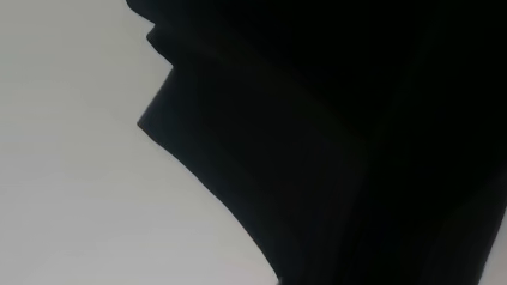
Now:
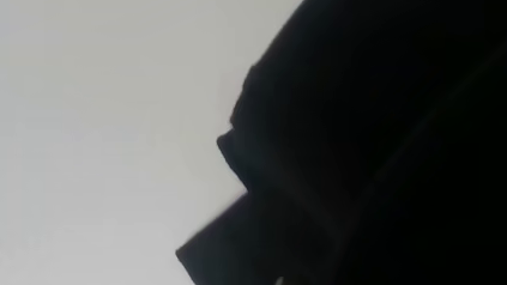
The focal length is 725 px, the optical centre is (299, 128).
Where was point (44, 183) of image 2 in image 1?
[66, 109]
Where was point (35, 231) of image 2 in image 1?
[68, 145]
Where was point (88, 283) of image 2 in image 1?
[114, 170]
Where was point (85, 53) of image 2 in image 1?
[72, 9]
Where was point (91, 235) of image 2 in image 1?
[108, 136]
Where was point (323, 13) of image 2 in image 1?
out of view
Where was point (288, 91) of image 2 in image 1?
out of view
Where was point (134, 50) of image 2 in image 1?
out of view
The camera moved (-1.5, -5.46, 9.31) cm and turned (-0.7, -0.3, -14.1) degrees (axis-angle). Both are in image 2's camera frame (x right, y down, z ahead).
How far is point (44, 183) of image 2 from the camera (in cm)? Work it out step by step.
Match in image 1: (66, 109)
Lens distortion: small
Corrected for the turn = (66, 109) rotated by (0.7, 0.3, 14.1) degrees = (83, 45)
Parallax in y = 45 − 183 = -138 px
Pixels from centre = 45 − 128 = -83 px
Depth = (focal length × move down − pixels from centre × move ahead) ÷ parallax = (725 × (-5.46) − (-83) × 9.31) ÷ (-138) = (-3958.5 − (-772.73)) ÷ (-138) = -3185.77 ÷ (-138) = 23.1 cm
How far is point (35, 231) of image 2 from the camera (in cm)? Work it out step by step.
Match in image 1: (68, 145)
Lens distortion: small
Corrected for the turn = (68, 145) rotated by (0.7, 0.3, 14.1) degrees = (76, 80)
Parallax in y = 80 − 231 = -151 px
Pixels from centre = 80 − 128 = -48 px
Depth = (focal length × move down − pixels from centre × move ahead) ÷ parallax = (725 × (-5.46) − (-48) × 9.31) ÷ (-151) = (-3958.5 − (-446.88)) ÷ (-151) = -3511.62 ÷ (-151) = 23.3 cm
